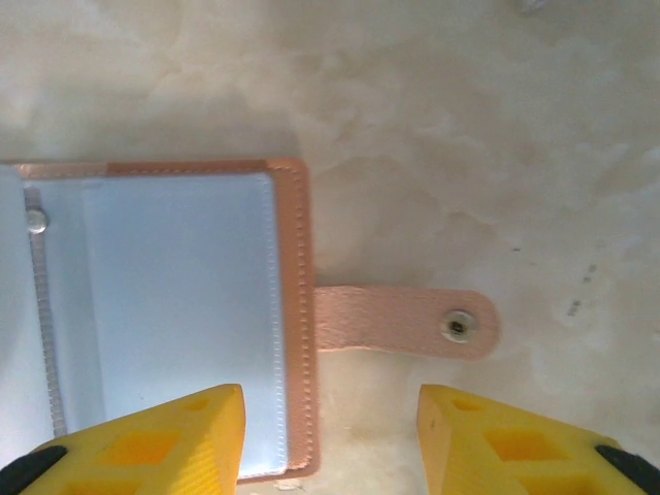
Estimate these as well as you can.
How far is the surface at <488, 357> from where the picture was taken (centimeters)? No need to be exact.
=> approximately 15 cm
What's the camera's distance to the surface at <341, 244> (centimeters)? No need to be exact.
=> approximately 13 cm
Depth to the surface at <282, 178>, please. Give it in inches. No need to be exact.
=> approximately 5 in
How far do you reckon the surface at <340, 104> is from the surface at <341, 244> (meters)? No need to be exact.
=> approximately 0.04 m
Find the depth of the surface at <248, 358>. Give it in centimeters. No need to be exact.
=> approximately 13 cm
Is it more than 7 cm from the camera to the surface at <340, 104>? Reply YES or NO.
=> YES
